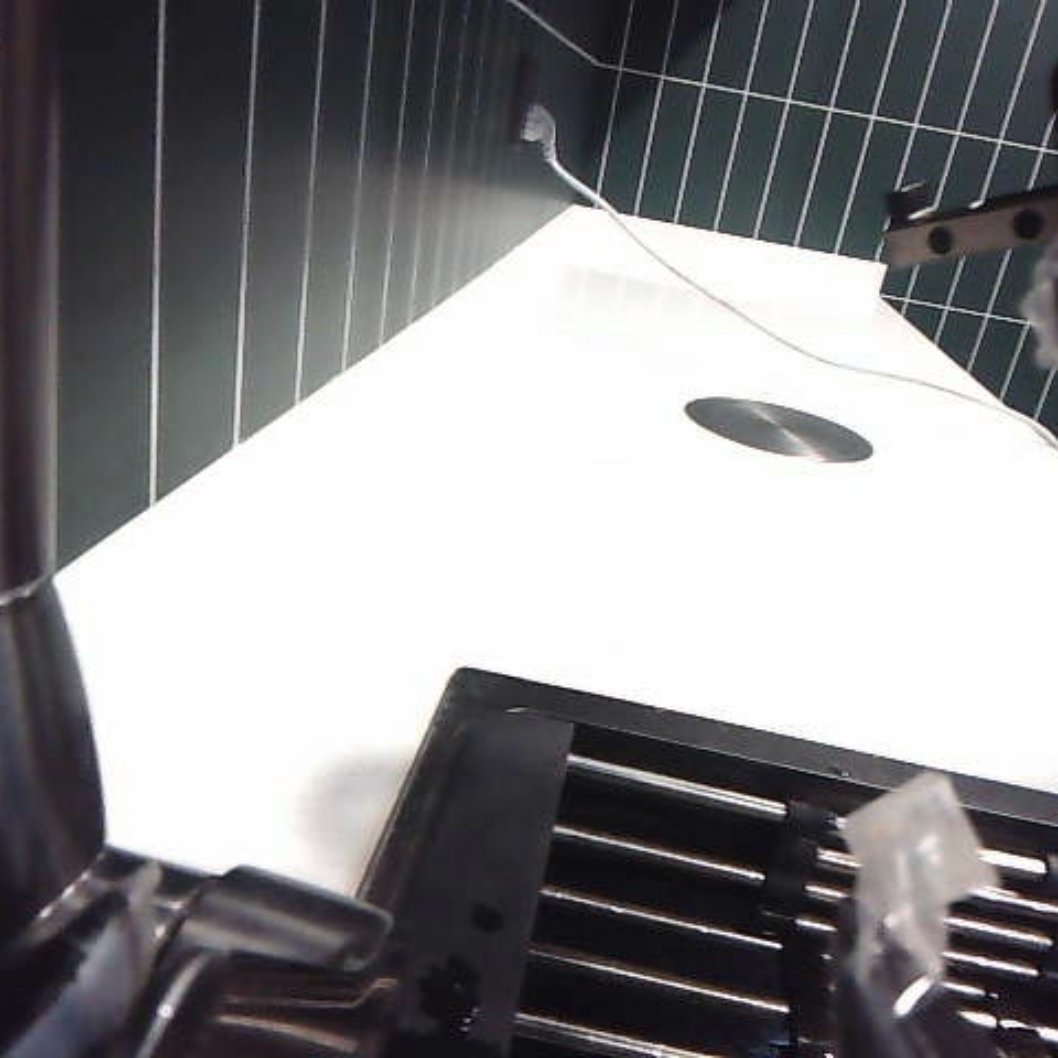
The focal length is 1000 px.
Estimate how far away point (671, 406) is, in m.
0.900
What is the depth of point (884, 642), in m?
0.529
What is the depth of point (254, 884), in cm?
17.1
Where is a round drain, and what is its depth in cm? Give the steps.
Pixel: (768, 428)
Endpoints: (685, 410), (871, 448)
Span in pixels = √((871 - 685)² + (448 - 410)²) = 190 px
Actual span ≈ 16.7 cm
Depth = focal length · actual span / span in pixels = 1000 · 16.7 / 190 = 87.9 cm
